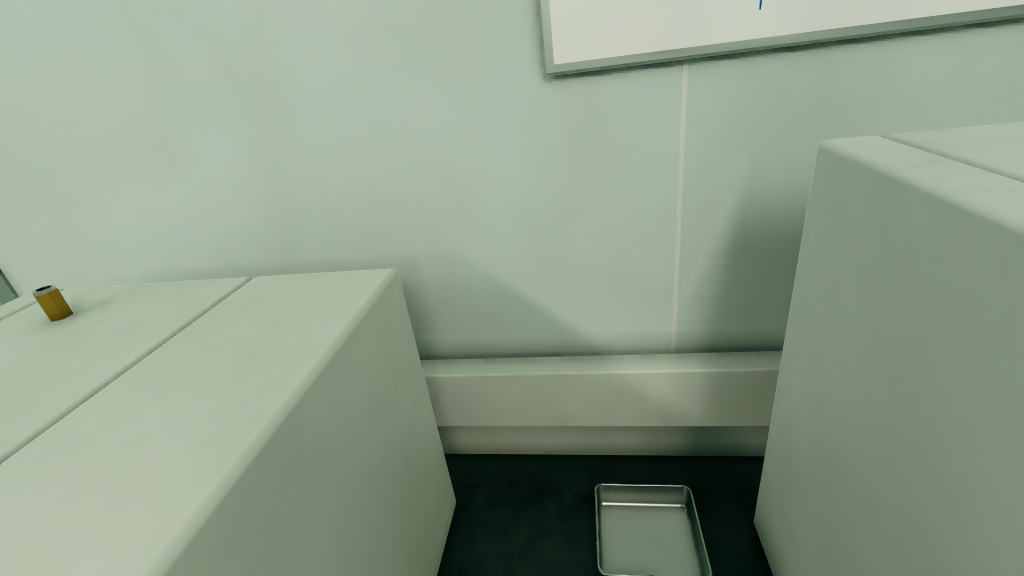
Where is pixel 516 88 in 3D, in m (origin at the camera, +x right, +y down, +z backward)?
(0.006, -0.246, -0.576)

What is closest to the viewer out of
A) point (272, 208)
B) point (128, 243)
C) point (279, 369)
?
point (279, 369)

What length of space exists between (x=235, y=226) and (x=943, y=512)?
84.6cm

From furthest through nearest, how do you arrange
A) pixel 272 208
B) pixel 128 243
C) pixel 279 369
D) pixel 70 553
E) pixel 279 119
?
pixel 128 243 > pixel 272 208 > pixel 279 119 > pixel 279 369 > pixel 70 553

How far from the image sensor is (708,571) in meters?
0.59

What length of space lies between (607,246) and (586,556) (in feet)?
1.44

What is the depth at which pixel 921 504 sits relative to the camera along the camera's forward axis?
314 mm

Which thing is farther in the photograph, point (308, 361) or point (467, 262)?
point (467, 262)

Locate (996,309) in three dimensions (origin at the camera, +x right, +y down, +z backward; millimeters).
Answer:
(257, 11, -248)

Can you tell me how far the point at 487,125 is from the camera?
601 mm

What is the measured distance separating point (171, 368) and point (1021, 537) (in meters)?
0.60

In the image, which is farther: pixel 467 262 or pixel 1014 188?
pixel 467 262

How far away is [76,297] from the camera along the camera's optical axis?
1.989 ft

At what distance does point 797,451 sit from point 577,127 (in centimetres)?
44.8

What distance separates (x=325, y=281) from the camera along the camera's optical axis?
1.818 feet

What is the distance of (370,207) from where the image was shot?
2.212ft

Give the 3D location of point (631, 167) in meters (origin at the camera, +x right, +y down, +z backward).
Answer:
(0.154, -0.155, -0.603)

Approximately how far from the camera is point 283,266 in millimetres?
740

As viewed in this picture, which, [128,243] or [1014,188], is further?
[128,243]

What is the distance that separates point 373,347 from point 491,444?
422 millimetres

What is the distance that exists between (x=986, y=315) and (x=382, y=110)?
0.61 m

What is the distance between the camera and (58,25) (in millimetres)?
609

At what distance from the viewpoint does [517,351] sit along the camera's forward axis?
29.93 inches
